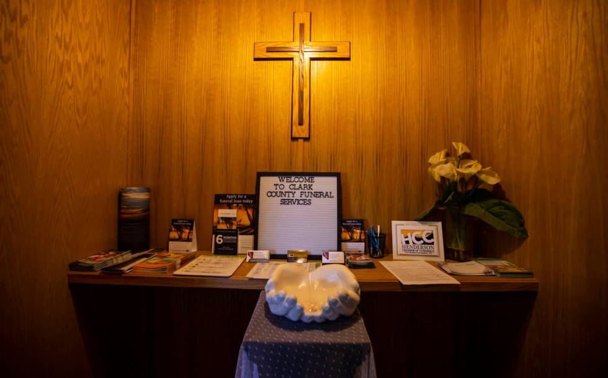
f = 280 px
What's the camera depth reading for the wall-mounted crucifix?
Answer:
128.8 cm
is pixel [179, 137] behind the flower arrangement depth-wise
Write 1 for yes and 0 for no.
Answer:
1
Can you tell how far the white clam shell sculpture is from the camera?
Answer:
85.1 cm
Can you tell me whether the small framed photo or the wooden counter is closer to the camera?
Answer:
the wooden counter
